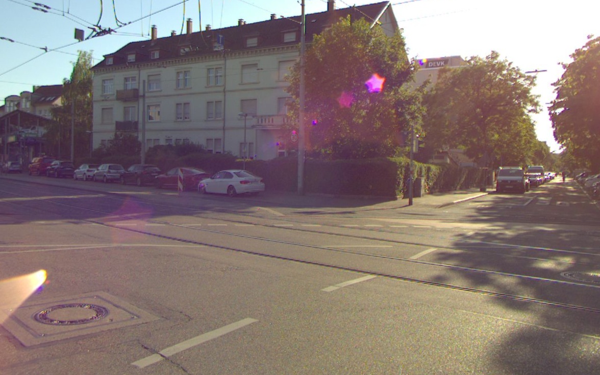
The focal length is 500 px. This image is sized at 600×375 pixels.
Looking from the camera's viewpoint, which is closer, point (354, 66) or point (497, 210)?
point (497, 210)

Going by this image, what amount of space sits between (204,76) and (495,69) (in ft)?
109

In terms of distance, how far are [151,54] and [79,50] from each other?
45.2 feet

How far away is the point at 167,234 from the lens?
34.3ft

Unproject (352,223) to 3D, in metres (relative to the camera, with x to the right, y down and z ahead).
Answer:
(1.37, 0.92, 13.74)

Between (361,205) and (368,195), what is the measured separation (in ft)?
15.2

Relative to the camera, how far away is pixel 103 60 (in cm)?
6090

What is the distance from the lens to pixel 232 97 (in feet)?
172

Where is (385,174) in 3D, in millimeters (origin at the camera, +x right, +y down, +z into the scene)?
(4137, -636, 25632)

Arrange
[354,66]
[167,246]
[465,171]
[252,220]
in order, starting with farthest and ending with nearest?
[465,171], [354,66], [252,220], [167,246]

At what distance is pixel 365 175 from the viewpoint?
25.6 metres

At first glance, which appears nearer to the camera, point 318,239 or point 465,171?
point 318,239

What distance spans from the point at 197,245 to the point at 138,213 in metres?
5.89

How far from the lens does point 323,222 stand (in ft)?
46.2

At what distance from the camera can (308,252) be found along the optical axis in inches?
351

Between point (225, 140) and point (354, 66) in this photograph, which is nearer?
point (354, 66)

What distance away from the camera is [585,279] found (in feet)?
25.6

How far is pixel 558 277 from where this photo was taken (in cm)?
788

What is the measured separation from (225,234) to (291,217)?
4.20 meters

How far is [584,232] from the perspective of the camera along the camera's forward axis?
13900mm

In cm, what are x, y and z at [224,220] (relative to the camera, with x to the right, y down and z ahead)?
(-204, 85, 1338)

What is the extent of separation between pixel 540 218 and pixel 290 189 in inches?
533

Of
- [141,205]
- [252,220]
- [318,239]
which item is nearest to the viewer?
[318,239]
